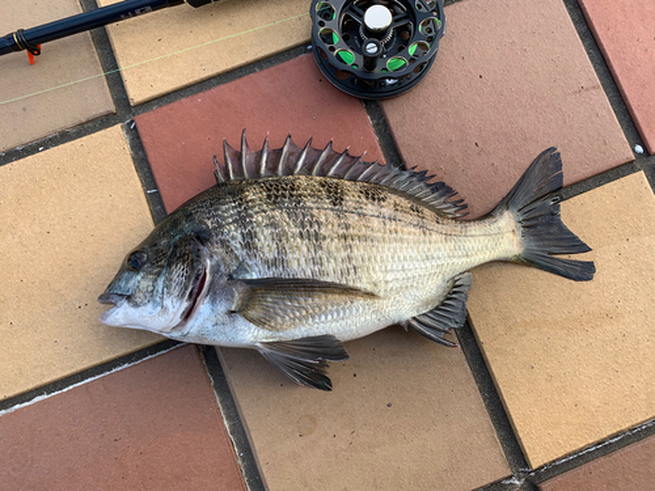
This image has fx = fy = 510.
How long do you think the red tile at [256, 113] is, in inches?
about 6.5 inches
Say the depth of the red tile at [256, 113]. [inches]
about 15.3 inches
